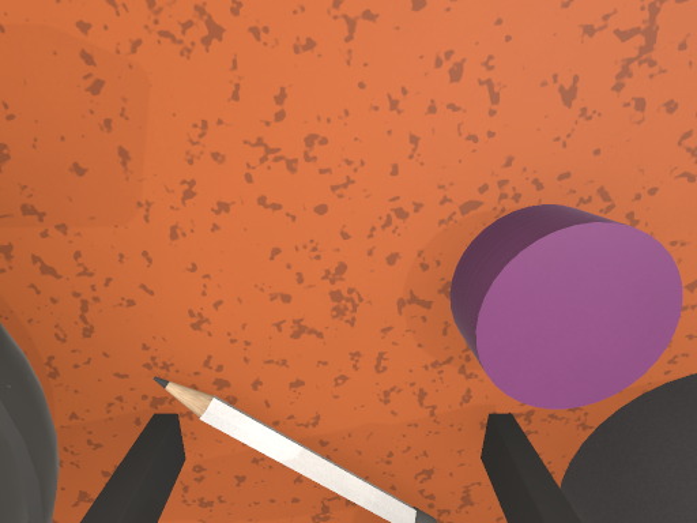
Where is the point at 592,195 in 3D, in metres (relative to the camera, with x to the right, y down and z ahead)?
(0.061, -0.016, 0.096)

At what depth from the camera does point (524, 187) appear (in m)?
0.10

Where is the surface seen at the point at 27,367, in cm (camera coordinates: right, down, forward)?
(-6.9, 2.3, 8.3)

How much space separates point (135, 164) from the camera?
0.09 metres

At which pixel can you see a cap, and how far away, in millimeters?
(565, 304), 83 millimeters

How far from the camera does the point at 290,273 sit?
9.9 centimetres

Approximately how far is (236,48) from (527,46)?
63 millimetres

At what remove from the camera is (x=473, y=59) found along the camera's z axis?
8.5 centimetres

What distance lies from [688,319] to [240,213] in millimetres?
126

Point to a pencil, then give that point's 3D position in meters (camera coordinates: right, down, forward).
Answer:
(294, 455), at (-0.015, 0.055, 0.111)

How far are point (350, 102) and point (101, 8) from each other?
0.177ft

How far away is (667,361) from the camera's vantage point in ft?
0.37

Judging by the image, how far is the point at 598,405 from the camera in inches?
4.63

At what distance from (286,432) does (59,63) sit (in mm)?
108

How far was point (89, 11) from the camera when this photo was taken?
0.08 metres

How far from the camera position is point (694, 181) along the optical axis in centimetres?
9.6
